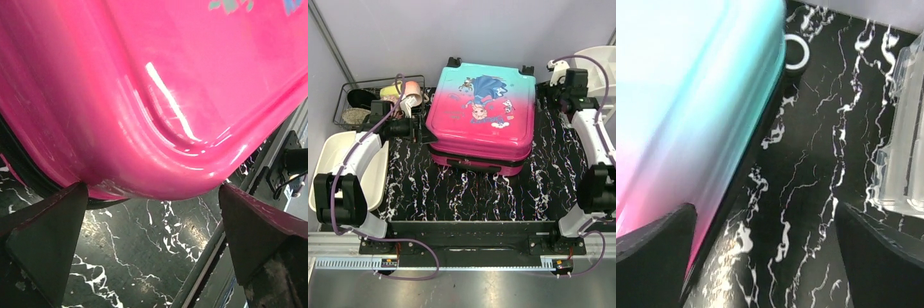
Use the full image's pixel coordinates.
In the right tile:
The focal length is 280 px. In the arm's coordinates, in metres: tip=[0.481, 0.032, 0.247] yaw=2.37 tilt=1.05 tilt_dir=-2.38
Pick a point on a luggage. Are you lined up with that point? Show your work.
Luggage: at (641, 106)
Where the gripper would land, going straight down: (754, 218)
Offset right in the picture ≈ -0.060 m
Offset up in the picture ≈ 0.050 m
Picture right, in the arm's axes = (cos(yaw), sin(yaw)) = (cos(2.37), sin(2.37)) = (-0.717, 0.697)
Picture up, in the arm's axes = (-sin(yaw), cos(yaw)) = (-0.697, -0.717)
Move = offset right * picture right + offset up * picture up = -0.060 * (-0.717, 0.697) + 0.050 * (-0.697, -0.717) = (0.008, -0.078) m
Goal = tip + move = (0.481, 0.032) + (0.008, -0.078) = (0.489, -0.046) m
Length of the move = sqrt(0.008^2 + (-0.078)^2) = 0.078 m
Lined up (within 0.02 m)? 0.078 >= 0.02, so no
